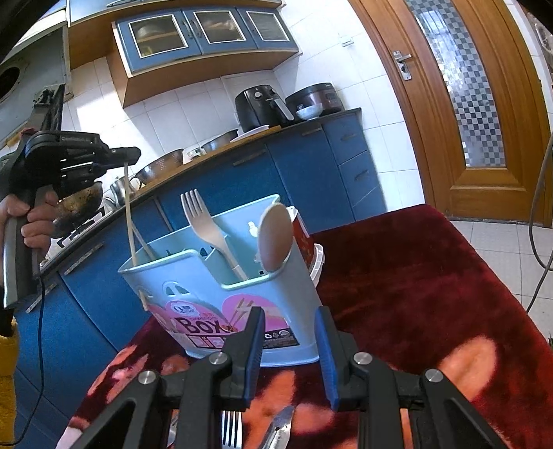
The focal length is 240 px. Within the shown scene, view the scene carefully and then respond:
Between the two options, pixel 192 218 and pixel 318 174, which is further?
pixel 318 174

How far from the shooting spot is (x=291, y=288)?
176 mm

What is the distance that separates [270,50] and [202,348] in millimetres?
1533

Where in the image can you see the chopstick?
(128,215)

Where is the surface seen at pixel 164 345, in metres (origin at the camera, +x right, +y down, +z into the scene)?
(-0.174, 0.178, 0.305)

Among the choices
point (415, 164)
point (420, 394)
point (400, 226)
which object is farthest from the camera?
point (415, 164)

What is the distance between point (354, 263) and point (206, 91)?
1402 millimetres

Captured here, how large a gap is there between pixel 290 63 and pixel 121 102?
1131 millimetres

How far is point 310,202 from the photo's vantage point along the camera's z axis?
106.6cm

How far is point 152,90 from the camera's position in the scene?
1001 mm

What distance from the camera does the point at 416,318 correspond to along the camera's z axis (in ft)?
0.596

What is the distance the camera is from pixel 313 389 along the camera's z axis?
16.2 centimetres

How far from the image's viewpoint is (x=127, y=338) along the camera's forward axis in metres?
0.579

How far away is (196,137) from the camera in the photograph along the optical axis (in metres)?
1.247

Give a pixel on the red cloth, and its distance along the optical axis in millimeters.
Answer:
(425, 293), 203 millimeters

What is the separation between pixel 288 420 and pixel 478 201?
1.461m

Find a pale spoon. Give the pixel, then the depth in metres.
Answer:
(274, 230), 0.136 metres

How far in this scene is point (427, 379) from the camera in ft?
0.185

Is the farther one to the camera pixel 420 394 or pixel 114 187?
pixel 114 187

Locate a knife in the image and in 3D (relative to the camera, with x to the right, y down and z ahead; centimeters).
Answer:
(272,446), at (-0.5, 15.8, 11.8)

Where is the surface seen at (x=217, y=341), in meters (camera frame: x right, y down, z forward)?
(-0.058, 0.111, 0.208)

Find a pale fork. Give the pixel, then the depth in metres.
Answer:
[205,223], 0.212 metres

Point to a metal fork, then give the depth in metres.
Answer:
(230,435), 0.134 metres
